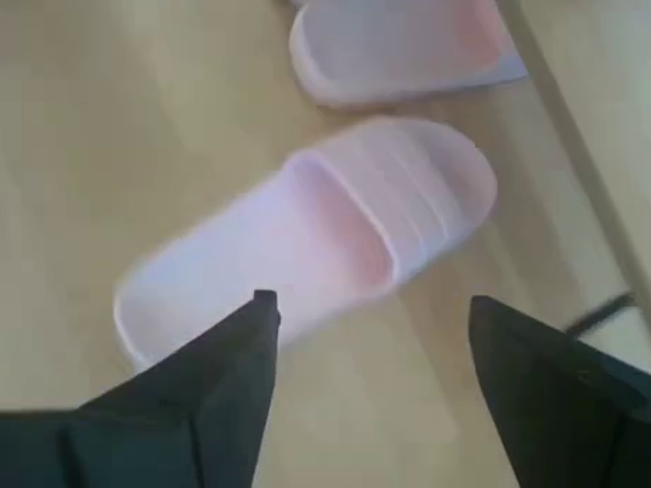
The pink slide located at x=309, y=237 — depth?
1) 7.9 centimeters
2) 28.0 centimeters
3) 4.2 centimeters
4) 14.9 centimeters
2
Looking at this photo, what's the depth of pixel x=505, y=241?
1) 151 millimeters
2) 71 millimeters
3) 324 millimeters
3
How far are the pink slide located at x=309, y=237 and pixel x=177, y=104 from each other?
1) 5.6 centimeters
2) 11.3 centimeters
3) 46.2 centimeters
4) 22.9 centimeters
2
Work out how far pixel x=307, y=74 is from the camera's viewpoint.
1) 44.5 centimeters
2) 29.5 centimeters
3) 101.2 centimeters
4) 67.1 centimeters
2
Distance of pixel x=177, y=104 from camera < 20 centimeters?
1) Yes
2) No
2
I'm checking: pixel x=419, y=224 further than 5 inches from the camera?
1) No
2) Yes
2
